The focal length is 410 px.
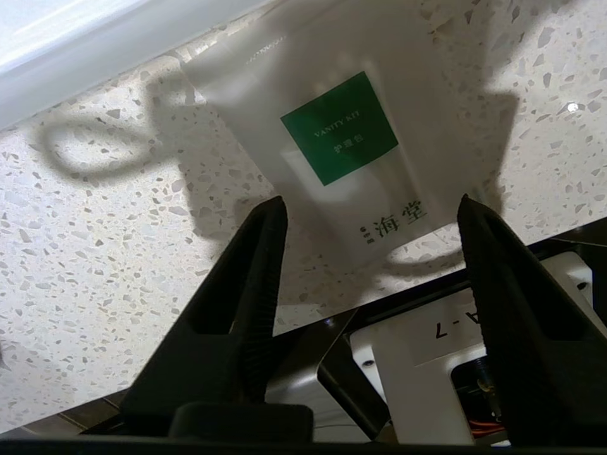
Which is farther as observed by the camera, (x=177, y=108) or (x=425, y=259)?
(x=425, y=259)

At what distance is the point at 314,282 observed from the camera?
0.587 ft

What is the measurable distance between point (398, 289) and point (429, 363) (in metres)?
0.134

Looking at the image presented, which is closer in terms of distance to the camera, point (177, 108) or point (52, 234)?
point (177, 108)

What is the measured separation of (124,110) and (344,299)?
4.56 inches

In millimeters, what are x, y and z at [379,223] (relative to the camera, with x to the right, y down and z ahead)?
(29, -2, 157)

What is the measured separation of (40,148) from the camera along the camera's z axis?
5.35 inches

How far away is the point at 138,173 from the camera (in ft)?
0.469

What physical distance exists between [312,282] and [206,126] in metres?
0.079

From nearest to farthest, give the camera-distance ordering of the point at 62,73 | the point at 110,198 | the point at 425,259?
the point at 62,73, the point at 110,198, the point at 425,259

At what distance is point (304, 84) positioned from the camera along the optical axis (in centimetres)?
12.6

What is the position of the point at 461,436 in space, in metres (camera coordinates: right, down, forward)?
(0.105, 0.138, 0.260)

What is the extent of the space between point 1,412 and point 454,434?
260 mm

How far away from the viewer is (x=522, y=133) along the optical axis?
14.0 cm

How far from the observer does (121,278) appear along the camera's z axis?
0.171 meters

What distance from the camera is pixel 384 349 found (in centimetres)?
31.3

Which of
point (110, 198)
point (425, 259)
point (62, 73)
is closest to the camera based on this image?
point (62, 73)

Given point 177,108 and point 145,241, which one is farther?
point 145,241

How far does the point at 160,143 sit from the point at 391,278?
0.108 m

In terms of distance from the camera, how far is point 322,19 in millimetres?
115

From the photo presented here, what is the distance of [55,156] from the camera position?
0.452 feet

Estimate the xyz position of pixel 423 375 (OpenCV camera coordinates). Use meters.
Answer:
(0.087, 0.106, 0.288)

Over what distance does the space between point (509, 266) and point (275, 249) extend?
0.064 meters
